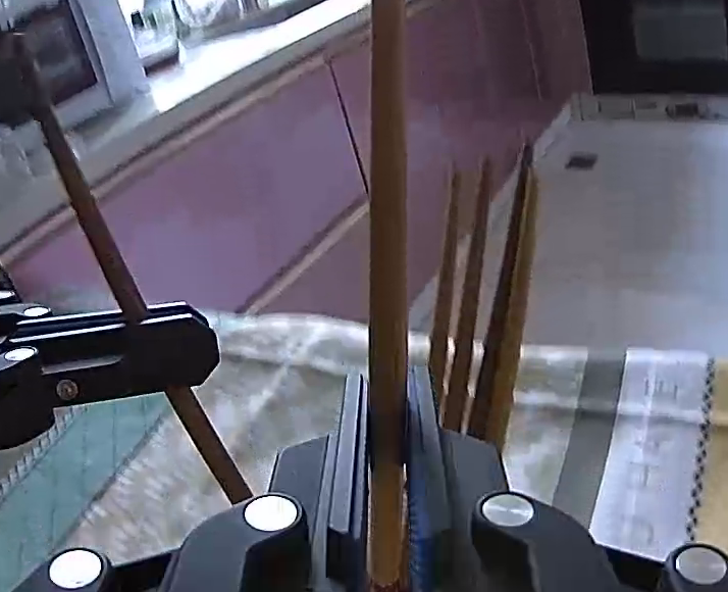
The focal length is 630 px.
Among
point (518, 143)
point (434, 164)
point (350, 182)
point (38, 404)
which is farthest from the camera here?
point (518, 143)

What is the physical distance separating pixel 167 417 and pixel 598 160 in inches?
76.44

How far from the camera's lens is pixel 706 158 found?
1830 mm

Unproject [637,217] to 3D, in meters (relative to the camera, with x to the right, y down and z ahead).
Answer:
(0.796, -0.216, 1.694)

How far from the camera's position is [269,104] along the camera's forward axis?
1.03 m

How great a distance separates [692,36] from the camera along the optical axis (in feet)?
6.10

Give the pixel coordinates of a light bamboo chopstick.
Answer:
[387,146]

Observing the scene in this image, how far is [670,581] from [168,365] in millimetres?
117

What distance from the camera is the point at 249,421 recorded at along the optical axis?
15.55 inches

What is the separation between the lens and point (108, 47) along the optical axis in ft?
2.94

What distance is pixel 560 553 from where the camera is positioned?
0.234ft

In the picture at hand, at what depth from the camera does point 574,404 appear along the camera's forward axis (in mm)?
326

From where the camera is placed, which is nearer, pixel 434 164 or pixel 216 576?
pixel 216 576

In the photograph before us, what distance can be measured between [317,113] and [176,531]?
92.2 cm

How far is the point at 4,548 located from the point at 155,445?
0.443 feet

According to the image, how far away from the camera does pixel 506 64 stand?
1.79 meters

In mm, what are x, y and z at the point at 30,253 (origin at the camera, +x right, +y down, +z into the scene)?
(-426, -46, 719)

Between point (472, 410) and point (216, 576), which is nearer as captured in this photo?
point (216, 576)
